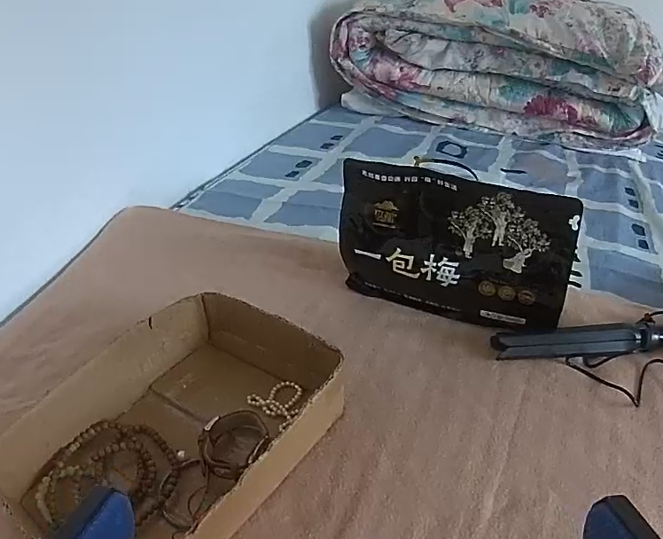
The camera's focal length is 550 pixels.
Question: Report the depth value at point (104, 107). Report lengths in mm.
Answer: 662mm

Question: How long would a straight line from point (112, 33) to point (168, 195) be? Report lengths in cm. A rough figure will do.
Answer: 28cm

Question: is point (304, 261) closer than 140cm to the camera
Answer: yep

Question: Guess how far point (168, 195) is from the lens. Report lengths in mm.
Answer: 832mm

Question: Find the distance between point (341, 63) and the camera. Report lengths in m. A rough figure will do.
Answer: 1.14m

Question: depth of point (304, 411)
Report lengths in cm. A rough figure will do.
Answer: 37cm

